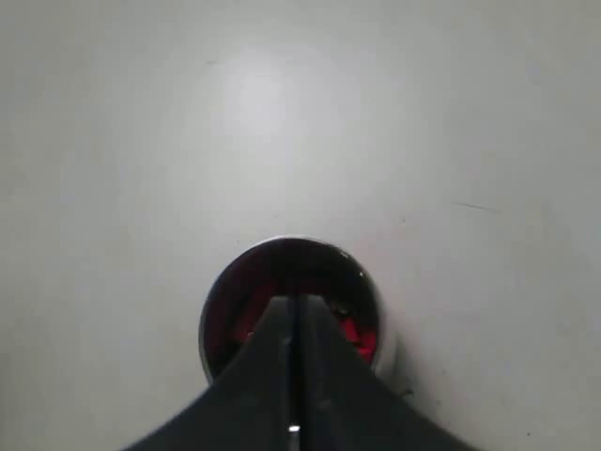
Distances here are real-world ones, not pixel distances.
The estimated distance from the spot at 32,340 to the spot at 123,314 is 2.2 inches.
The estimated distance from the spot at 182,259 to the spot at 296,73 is 5.4 inches.
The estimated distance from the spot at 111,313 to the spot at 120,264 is 1.1 inches.
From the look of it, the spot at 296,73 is 11.8 inches from the camera.
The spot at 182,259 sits 10.5 inches from the camera.
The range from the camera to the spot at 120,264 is 10.8 inches.
